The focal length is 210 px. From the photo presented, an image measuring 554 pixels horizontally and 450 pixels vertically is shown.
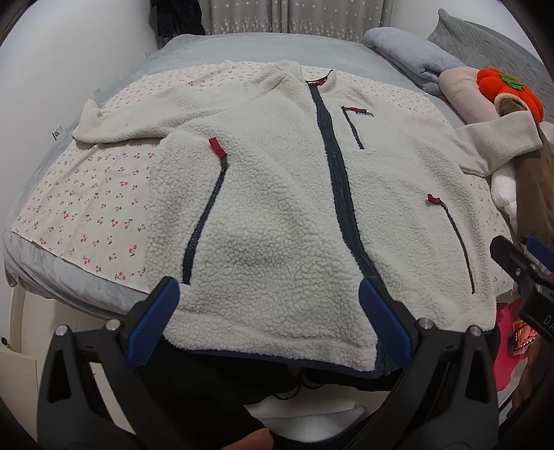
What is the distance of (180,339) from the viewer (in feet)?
0.599

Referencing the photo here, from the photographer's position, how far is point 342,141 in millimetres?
345

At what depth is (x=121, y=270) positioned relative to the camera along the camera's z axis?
0.230 metres

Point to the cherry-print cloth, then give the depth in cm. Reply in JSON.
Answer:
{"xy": [87, 208], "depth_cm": 27.8}

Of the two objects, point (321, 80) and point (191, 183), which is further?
point (321, 80)

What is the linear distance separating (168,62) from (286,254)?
1.015 metres

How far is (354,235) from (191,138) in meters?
0.249

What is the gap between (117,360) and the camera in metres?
0.047

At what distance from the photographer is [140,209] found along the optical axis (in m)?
0.281

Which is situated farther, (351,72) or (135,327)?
(351,72)

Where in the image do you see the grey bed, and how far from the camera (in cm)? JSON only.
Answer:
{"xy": [242, 48], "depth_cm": 74.5}

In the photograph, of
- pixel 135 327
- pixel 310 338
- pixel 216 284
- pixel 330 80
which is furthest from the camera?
pixel 330 80

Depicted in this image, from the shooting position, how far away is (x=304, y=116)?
0.374 metres

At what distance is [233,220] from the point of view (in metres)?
0.217

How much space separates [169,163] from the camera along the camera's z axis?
21.8 cm

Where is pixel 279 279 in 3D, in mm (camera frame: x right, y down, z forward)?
(10, 54, 193)

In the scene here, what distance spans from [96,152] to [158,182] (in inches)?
13.43

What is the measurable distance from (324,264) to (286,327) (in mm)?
66

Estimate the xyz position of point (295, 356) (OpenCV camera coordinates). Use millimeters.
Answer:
(25, 126, 169)
